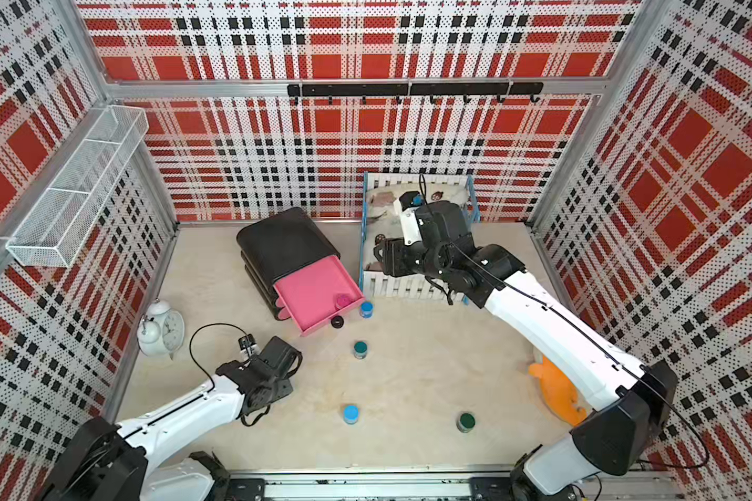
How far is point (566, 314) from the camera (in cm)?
48.3
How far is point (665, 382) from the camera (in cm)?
42.4
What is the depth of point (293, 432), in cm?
83.9
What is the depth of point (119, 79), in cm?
90.5
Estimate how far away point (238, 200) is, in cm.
125.0
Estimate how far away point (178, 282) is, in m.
1.098
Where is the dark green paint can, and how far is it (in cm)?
(465, 423), 81.4 cm
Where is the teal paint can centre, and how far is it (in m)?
(360, 348), 0.941 m
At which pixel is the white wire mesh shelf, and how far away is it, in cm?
(51, 235), 69.7 cm
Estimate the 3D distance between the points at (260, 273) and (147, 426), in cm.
48.1
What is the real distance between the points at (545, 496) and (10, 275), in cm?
97.5
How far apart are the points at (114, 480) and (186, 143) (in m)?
0.884
